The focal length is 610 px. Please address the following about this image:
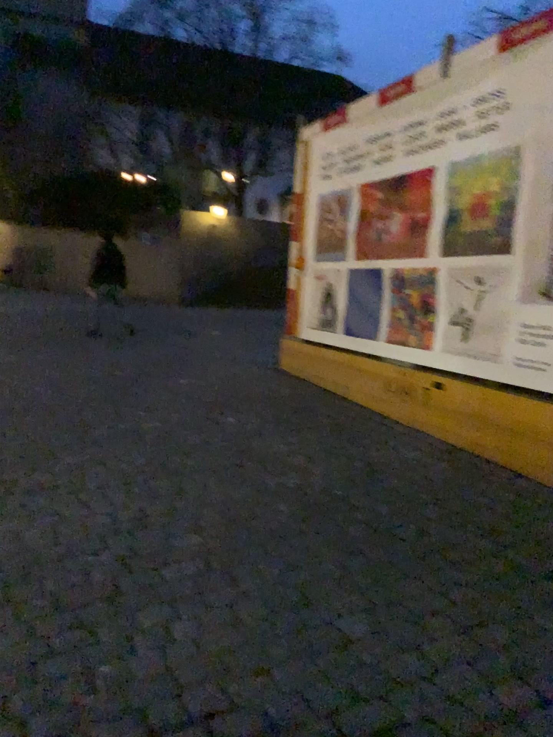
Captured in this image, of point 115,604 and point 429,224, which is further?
point 429,224

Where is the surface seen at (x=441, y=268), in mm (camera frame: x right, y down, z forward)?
(1161, -651, 4293)

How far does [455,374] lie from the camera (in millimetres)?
4160

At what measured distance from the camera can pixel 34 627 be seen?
84.0 inches

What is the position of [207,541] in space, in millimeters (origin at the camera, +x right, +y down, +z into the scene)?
(-306, 814, 2750)

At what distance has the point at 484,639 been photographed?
2090 mm

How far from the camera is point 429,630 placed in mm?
2137

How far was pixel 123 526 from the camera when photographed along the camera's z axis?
2.87 meters

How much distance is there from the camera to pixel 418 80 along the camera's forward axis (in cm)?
460

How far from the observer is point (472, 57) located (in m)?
3.99

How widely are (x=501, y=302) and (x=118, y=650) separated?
9.45ft

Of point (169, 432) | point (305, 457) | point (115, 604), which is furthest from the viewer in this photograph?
point (169, 432)

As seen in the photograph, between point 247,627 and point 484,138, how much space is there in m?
3.28

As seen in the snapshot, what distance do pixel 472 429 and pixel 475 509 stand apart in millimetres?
954

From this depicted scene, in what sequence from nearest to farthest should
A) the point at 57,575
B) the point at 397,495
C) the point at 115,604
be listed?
the point at 115,604
the point at 57,575
the point at 397,495

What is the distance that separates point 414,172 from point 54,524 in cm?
347

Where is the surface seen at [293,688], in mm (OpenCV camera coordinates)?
(56, 991, 1848)

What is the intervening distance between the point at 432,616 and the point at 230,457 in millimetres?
1883

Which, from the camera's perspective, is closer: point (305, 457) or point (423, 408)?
point (305, 457)

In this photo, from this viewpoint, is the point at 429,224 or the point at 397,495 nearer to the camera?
the point at 397,495

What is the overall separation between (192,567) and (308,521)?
26.4 inches

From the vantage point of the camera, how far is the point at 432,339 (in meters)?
4.43

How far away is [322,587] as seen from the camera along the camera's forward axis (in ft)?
7.84
